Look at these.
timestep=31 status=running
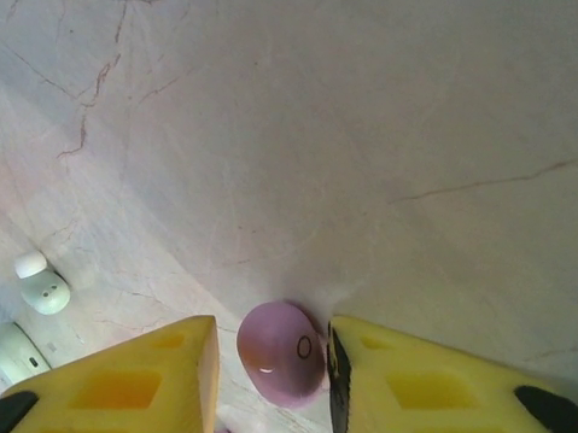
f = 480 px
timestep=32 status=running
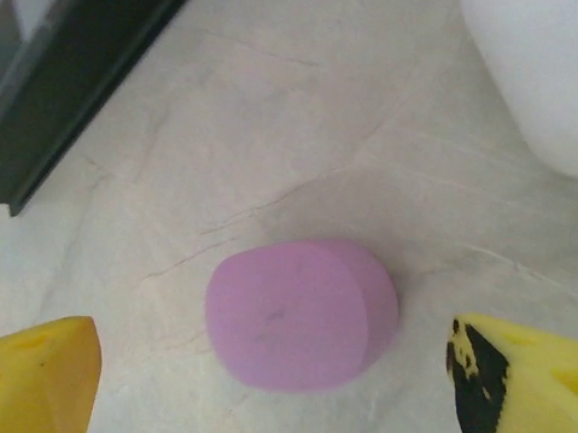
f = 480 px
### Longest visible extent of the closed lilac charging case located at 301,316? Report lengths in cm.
roughly 5.9 cm

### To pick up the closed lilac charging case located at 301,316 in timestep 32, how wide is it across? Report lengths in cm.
roughly 4.0 cm

